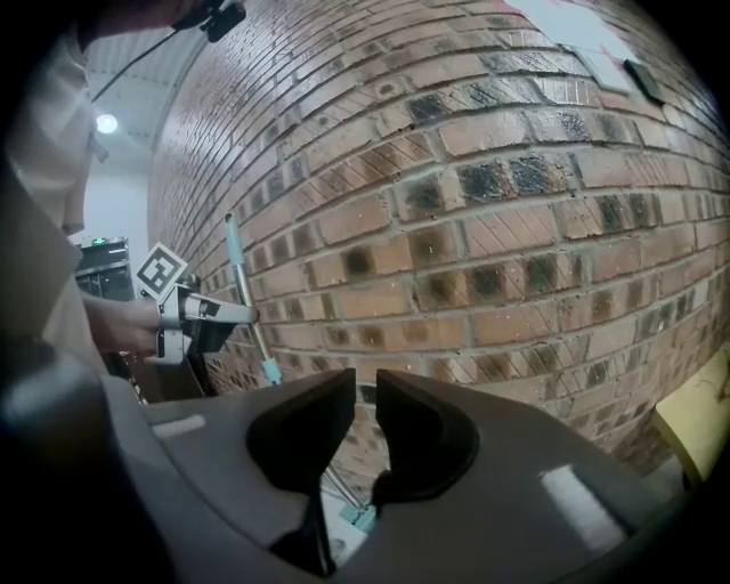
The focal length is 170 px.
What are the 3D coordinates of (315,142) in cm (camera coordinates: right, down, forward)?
(-8.2, -23.7, 22.9)

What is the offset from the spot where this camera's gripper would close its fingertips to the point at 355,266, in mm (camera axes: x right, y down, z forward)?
(-8, -82, 141)

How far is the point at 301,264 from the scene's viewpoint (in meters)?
0.29

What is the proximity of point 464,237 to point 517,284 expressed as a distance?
0.283 feet

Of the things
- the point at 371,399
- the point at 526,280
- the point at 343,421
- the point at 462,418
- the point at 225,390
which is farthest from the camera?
the point at 225,390

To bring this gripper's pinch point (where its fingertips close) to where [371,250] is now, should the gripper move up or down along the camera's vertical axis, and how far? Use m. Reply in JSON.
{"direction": "up", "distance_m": 0.102}

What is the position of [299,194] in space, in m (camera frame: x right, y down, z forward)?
(-0.112, -0.155, 0.261)

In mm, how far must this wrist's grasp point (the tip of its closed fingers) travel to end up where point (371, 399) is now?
249

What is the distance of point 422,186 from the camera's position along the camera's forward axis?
188 millimetres

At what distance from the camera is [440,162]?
172 mm

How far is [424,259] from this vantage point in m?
0.21

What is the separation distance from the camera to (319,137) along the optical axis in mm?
224

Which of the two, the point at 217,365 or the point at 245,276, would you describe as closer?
the point at 245,276

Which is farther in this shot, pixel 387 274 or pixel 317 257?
pixel 317 257

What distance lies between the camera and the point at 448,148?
16.4 cm

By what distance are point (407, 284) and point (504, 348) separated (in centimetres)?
15.9

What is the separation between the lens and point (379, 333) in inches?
10.06

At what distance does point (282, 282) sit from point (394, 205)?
248 millimetres

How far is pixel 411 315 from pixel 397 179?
0.18 meters

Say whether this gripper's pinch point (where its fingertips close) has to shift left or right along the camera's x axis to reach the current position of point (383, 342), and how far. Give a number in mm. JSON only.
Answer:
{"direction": "right", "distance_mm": 35}

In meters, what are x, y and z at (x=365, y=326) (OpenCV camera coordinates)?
(0.000, 0.063, 0.263)

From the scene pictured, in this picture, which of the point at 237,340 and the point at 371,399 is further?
the point at 237,340

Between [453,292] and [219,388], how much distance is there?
1.40 meters

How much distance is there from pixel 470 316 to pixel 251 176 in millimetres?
489

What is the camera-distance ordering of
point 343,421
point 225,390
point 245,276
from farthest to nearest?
point 225,390 → point 245,276 → point 343,421

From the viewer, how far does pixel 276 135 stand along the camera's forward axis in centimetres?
25.5

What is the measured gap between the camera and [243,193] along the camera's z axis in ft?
1.06
